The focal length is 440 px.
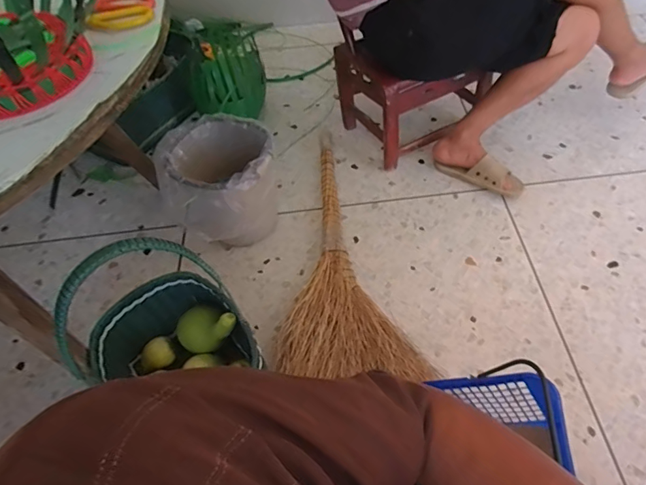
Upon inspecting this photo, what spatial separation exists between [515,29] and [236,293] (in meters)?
0.93

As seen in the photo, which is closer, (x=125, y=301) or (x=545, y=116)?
(x=125, y=301)

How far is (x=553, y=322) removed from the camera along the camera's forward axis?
97.3 cm

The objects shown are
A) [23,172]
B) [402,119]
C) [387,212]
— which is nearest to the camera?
[23,172]

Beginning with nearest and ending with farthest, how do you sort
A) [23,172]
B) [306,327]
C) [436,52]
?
[23,172] → [306,327] → [436,52]

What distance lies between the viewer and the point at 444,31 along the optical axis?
3.316 feet

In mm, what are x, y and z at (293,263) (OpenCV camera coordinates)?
(-74, 56, 1169)

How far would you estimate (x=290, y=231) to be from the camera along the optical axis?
1.23 m

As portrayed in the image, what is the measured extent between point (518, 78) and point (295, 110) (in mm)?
758

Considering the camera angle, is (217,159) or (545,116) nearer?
(217,159)

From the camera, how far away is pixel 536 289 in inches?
40.53

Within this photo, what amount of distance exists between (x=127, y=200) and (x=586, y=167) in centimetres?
139.1

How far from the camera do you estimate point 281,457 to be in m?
0.21

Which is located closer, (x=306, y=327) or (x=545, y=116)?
(x=306, y=327)

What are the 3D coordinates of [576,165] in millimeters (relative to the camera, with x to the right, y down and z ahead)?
(759, -232, 1257)

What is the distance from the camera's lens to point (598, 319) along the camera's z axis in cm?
96.5

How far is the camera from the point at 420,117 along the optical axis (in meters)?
1.43

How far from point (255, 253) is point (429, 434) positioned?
35.66 inches

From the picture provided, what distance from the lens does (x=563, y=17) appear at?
1027mm

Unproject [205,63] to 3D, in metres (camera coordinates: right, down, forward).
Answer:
(-0.342, -0.529, 1.341)

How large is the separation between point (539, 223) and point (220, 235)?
2.723 ft

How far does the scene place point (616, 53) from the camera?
1.16 metres

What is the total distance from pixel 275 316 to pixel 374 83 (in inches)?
28.88
